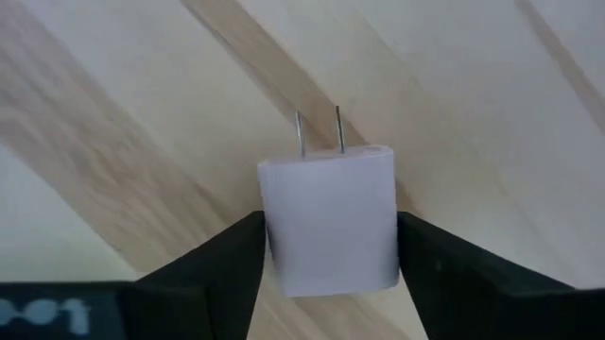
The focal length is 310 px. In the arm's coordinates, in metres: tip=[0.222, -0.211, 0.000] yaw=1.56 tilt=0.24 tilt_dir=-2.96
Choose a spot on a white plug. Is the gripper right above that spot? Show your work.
White plug: pixel (329, 219)
Going straight down, the gripper lands at: (333, 226)
Gap right in the image: about -0.001 m
Gap up in the image: about 0.007 m
Image right, in the arm's axes = (cos(yaw), sin(yaw)) = (cos(1.56), sin(1.56)) = (0.011, 1.000)
Image up, in the arm's axes = (-sin(yaw), cos(yaw)) = (-1.000, 0.011)
Move = gap right * image right + gap up * image up = -0.001 * (0.011, 1.000) + 0.007 * (-1.000, 0.011) = (-0.007, -0.001) m
Target = tip + move = (0.222, -0.211) + (-0.007, -0.001) = (0.215, -0.212) m
Length of the move = sqrt((-0.007)^2 + (-0.001)^2) = 0.007 m
Lined up (within 0.02 m)? 0.007 < 0.02, so yes
